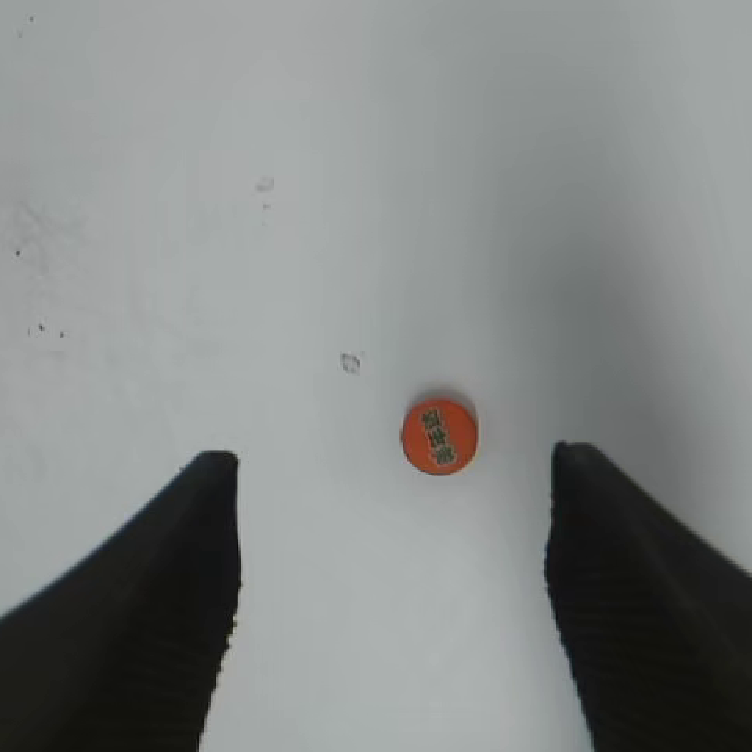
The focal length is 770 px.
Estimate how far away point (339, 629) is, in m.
0.288
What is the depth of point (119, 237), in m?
0.315
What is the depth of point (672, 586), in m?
0.080
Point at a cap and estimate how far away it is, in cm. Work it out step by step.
Position in the image: (439, 434)
Edge pixels: (440, 394), (440, 475)
Apparent size = 475 − 394 = 81 px
Real size ≈ 2.9 cm
Distance = focal length × real size / apparent size = 770 × 2.9 / 81 = 27.6 cm
